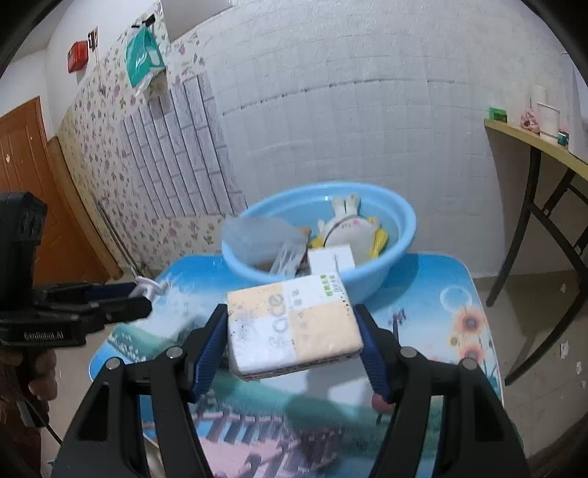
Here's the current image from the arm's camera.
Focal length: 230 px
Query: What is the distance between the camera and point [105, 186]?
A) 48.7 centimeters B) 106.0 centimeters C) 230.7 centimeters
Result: B) 106.0 centimeters
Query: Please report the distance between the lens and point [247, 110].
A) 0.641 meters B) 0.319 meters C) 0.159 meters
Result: A) 0.641 meters
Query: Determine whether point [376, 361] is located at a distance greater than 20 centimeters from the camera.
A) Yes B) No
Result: B) No
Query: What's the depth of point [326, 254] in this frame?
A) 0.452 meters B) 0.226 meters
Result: B) 0.226 meters
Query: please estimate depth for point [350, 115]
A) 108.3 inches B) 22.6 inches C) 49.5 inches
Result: B) 22.6 inches
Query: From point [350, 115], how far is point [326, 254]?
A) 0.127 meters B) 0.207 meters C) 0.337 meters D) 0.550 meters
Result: D) 0.550 meters
